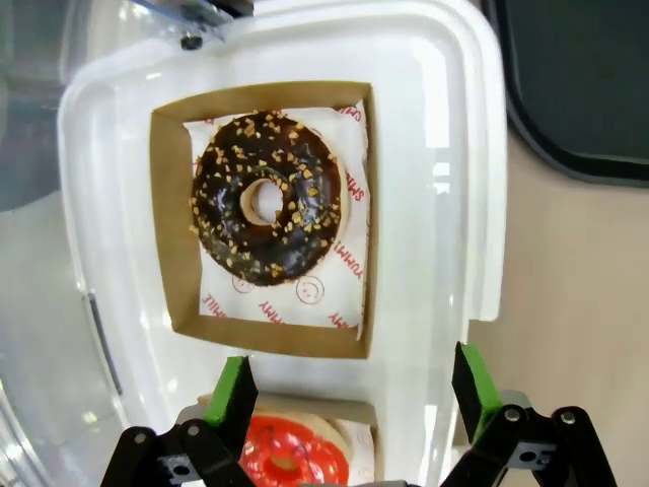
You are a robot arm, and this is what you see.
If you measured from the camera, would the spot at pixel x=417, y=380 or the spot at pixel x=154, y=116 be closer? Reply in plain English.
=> The spot at pixel x=154, y=116 is in front.
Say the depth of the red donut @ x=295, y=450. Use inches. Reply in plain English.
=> Approximately 8.7 inches.
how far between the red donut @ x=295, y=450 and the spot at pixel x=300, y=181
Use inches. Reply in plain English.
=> Just about 6.9 inches.
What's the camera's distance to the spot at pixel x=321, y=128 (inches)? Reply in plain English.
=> 7.8 inches from the camera.
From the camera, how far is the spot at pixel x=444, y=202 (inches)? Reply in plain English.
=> Roughly 7.6 inches.
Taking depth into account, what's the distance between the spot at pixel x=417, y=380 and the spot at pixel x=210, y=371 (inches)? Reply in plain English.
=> approx 6.1 inches
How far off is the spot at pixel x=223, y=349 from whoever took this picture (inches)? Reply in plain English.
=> It's 10.1 inches away.
